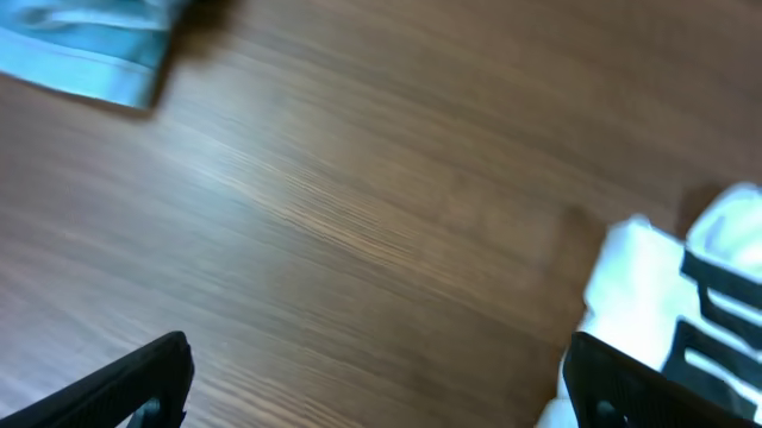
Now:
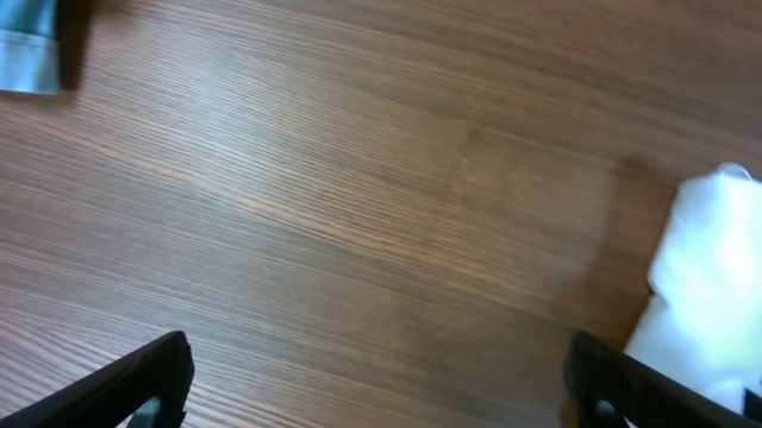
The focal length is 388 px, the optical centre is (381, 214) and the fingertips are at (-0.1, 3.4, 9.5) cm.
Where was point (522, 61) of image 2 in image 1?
[499, 130]
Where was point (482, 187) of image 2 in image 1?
[464, 219]
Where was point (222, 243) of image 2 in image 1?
[254, 240]
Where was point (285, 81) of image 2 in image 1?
[321, 121]
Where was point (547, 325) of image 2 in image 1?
[507, 329]
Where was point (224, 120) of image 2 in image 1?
[270, 145]
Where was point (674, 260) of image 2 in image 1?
[602, 284]
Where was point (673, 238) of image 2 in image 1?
[602, 268]
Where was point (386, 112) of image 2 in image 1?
[397, 154]
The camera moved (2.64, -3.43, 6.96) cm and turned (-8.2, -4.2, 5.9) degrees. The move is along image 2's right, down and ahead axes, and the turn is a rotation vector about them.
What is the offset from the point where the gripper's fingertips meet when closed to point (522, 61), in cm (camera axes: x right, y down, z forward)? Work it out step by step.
In image 1: (499, 130)
Lens distortion: small, but the point shifts too little to triangulate reliably
Depth by eye ≈ 25.1 cm
Right of the camera = (x - centre x) * depth / focal length = (522 - 381) * 25.1 / 388 = 9.1 cm
Down from the camera = (y - centre y) * depth / focal length = (61 - 214) * 25.1 / 388 = -9.9 cm
From the fingertips = (right, down, depth) - fingertips = (9.1, -9.9, 25.1) - (-0.1, 3.4, 9.5) = (9.2, -13.3, 15.6) cm
Between the fingers? no
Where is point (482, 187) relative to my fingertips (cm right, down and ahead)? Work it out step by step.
In image 1: (464, 219)
Lens distortion: small
Without the rotation = (464, 219) rotated by (8.2, 4.2, -5.9) degrees = (492, 152)
Disparity in y = 152 - 187 = -35 px
Pixels from centre = 152 - 214 = -62 px
Depth = (focal length * move down - pixels from centre * move ahead) / disparity = (388 * (-3.43) - (-62) * 6.96) / (-35) = (-1330.84 - (-431.52)) / (-35) = -899.32 / (-35) = 25.7 cm
Right of the camera = (x - centre x) * depth / focal length = (482 - 381) * 25.7 / 388 = 6.7 cm
Down from the camera = (y - centre y) * depth / focal length = (187 - 214) * 25.7 / 388 = -1.8 cm
From the fingertips = (right, down, depth) - fingertips = (6.7, -1.8, 25.7) - (-0.1, 3.4, 9.5) = (6.8, -5.2, 16.2) cm
Between the fingers? no
